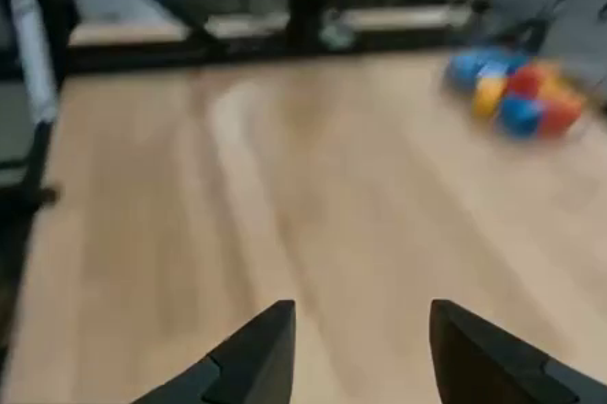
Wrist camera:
<question>Looking at the picture, what's the actual width of the small blue block located at x=519, y=115? Tell me briefly.</question>
<answer>About 2.1 inches, judging by the image.</answer>
<question>Give me the depth of the small blue block located at x=519, y=115. Answer in a sentence.</question>
<answer>The small blue block located at x=519, y=115 sits about 22.1 inches away.</answer>
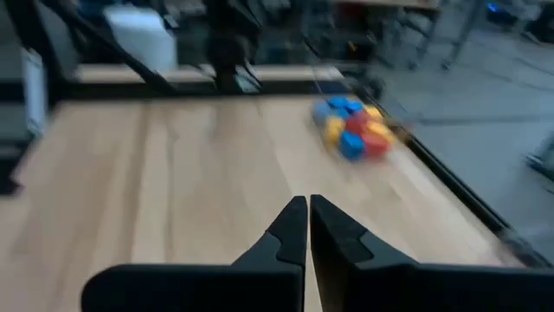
<question>Give me the depth of the small blue block located at x=351, y=142. Answer in a sentence.</question>
<answer>The small blue block located at x=351, y=142 sits about 21.5 inches away.</answer>
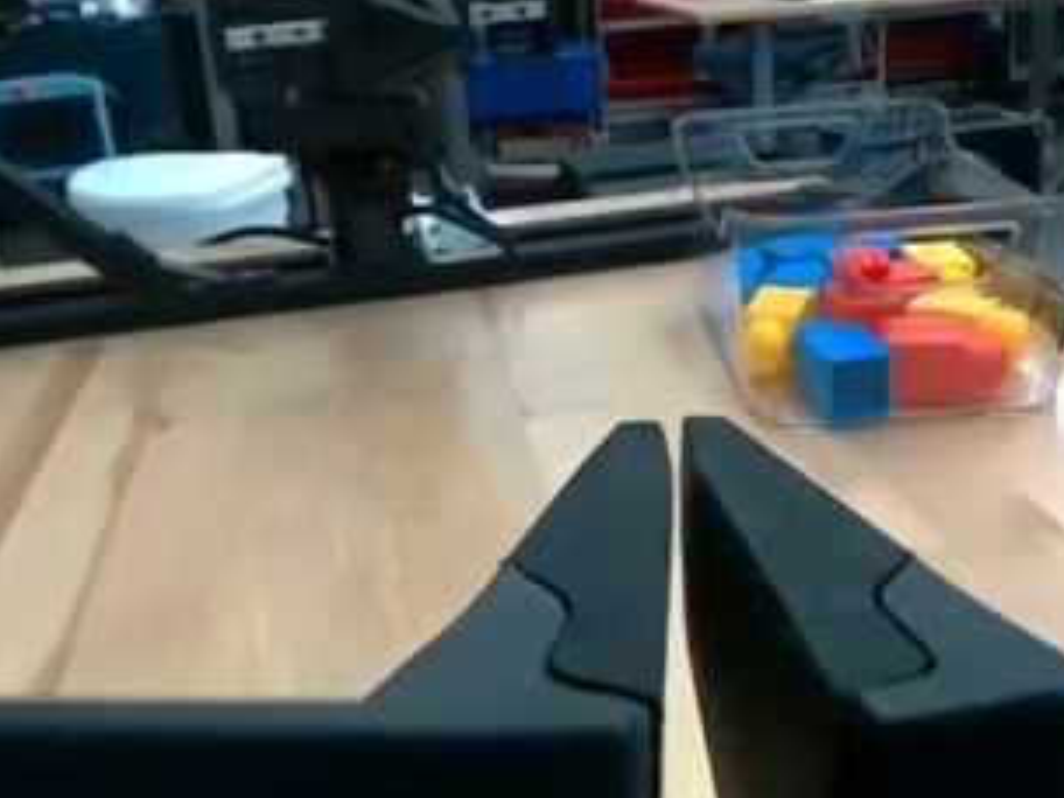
<question>Give me the depth of the blue block located at x=845, y=365. Answer in a sentence.</question>
<answer>The blue block located at x=845, y=365 sits about 20.7 inches away.</answer>
